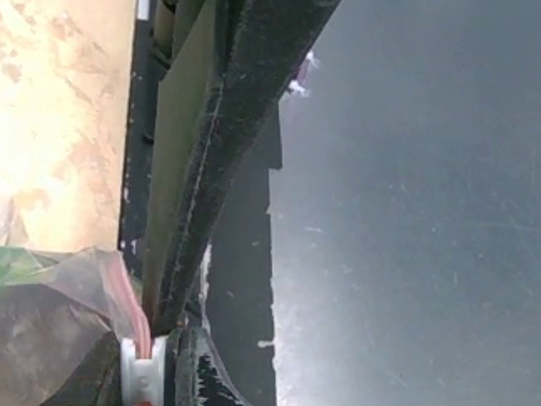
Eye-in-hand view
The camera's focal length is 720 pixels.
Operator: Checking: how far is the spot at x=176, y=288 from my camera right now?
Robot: About 13.3cm from the camera.
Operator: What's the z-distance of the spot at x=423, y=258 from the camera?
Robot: Depth: 56.5cm.
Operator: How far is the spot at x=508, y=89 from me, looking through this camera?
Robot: I'd say 68.0cm.
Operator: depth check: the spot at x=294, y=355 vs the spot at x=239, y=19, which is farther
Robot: The spot at x=294, y=355 is further.
